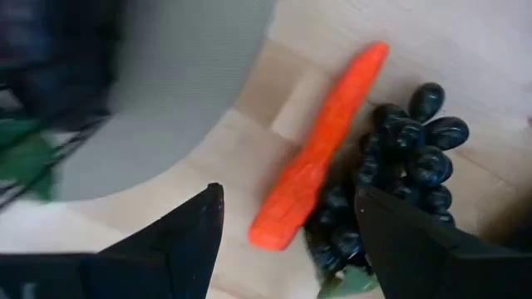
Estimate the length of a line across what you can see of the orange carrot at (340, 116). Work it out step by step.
True size ≈ 14.7 cm
Endpoints: (263, 249), (383, 43)
Size in the image = √((383 - 263)² + (249 - 43)²) = 238 px
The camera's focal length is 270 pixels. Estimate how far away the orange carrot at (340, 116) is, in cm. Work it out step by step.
Distance from the camera = focal length × true size / size in the image = 270 × 14.7 / 238 = 16.7 cm
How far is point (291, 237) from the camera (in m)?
0.18
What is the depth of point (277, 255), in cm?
22.5
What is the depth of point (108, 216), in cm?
22.2
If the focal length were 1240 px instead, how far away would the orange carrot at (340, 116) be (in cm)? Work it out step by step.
Distance from the camera = focal length × true size / size in the image = 1240 × 14.7 / 238 = 76.6 cm
